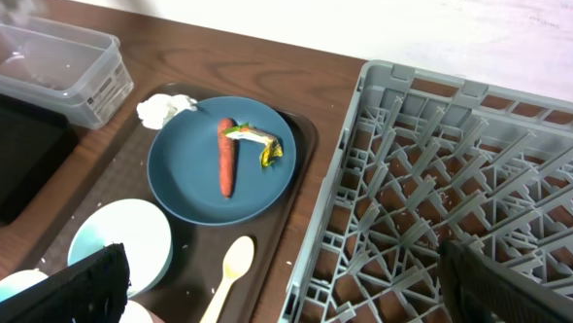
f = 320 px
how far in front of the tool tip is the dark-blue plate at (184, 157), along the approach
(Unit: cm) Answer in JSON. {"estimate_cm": 35.4}
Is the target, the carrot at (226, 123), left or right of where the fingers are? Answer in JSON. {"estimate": "left"}
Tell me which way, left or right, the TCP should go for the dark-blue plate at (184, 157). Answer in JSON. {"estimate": "left"}
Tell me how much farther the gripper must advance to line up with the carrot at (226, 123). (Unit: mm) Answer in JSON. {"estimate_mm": 384}
